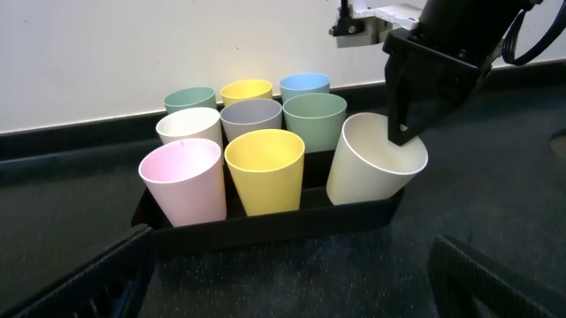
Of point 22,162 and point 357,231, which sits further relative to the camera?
point 22,162

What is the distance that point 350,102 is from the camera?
0.481 meters

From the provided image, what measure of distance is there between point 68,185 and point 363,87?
470 mm

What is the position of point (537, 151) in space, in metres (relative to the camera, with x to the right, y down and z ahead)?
(0.341, -0.011, 0.371)

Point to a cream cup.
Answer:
(371,163)

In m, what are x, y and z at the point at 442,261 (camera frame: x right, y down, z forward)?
(0.048, 0.030, 0.083)

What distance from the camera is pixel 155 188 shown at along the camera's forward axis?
24.2 cm

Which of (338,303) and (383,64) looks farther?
(383,64)

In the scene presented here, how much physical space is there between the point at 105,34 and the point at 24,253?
0.297m

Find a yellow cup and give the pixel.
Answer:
(265, 167)

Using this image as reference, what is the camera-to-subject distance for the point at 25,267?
28.5 cm

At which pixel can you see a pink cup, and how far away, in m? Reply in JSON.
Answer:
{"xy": [183, 182], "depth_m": 0.234}

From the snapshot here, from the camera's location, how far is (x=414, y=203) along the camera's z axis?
309mm

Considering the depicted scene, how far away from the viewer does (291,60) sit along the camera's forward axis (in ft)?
1.487

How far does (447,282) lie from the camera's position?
7.9 cm

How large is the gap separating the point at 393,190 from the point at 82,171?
0.431 meters

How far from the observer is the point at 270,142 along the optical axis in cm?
28.9

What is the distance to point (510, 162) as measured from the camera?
354 millimetres

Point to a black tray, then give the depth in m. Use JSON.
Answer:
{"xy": [265, 231], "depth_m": 0.266}

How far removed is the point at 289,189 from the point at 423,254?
0.438ft

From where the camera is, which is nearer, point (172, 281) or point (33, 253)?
point (172, 281)
